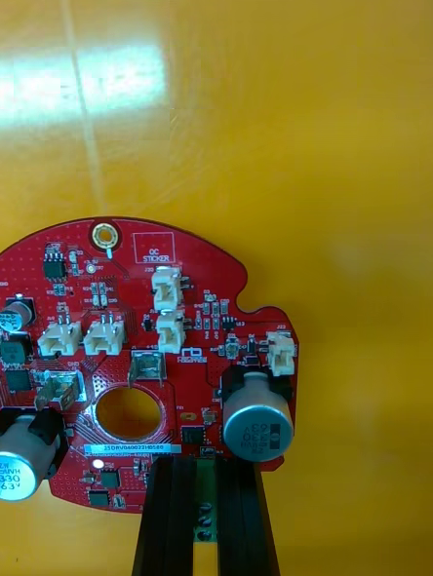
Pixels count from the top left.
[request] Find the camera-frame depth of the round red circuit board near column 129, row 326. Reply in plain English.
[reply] The estimated depth of the round red circuit board near column 129, row 326 from the camera is 97 mm.
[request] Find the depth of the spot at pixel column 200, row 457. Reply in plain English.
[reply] The estimated depth of the spot at pixel column 200, row 457 from the camera is 108 mm.
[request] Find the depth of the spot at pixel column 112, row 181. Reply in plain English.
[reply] The estimated depth of the spot at pixel column 112, row 181 from the camera is 103 mm.
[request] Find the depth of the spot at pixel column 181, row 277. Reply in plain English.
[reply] The estimated depth of the spot at pixel column 181, row 277 from the camera is 94 mm.
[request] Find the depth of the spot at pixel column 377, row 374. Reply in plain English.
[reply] The estimated depth of the spot at pixel column 377, row 374 from the camera is 122 mm.
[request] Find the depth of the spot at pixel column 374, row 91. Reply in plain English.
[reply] The estimated depth of the spot at pixel column 374, row 91 from the camera is 98 mm.
